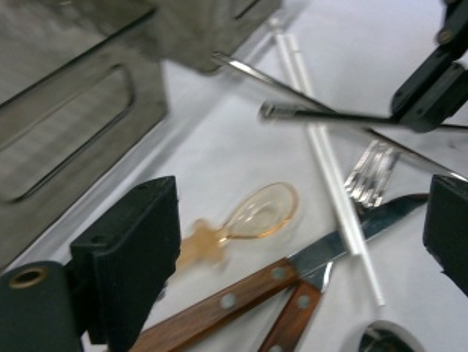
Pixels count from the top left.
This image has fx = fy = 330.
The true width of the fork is 1 in.
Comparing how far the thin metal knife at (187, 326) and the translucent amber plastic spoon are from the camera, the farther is the translucent amber plastic spoon.
